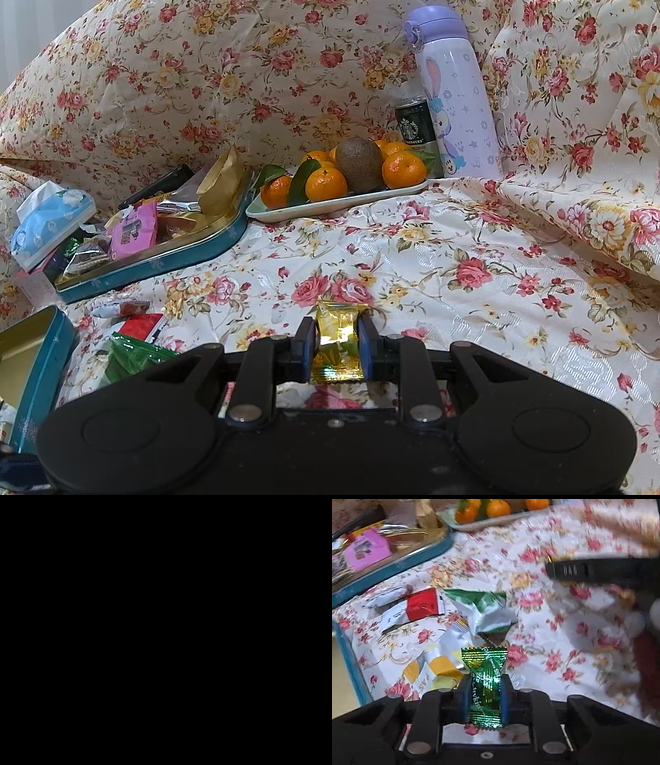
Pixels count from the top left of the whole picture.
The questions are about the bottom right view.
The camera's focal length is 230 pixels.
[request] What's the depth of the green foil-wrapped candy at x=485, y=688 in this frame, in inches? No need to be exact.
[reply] About 6 in.
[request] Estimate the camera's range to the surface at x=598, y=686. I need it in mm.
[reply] About 171 mm.
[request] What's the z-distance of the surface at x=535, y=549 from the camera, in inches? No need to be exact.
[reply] About 12 in.
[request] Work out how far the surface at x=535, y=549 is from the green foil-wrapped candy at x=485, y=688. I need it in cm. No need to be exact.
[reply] About 23 cm.
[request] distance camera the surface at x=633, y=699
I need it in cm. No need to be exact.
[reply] About 16 cm.
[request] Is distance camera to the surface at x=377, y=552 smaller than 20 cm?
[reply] No.
